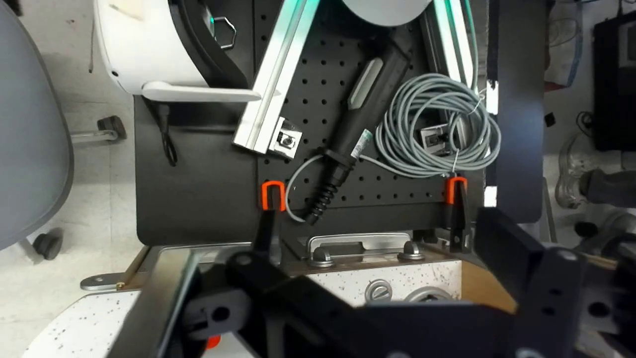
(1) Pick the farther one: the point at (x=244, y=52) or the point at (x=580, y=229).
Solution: the point at (x=580, y=229)
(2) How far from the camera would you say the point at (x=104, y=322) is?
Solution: ~0.552 metres
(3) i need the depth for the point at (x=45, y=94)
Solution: ~0.636 metres
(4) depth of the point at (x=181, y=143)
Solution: ~0.433 metres
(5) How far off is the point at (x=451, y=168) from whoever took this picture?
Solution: ~0.466 metres
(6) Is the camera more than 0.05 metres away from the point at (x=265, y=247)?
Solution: yes
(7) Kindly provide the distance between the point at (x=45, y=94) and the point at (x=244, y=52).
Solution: ~0.428 metres
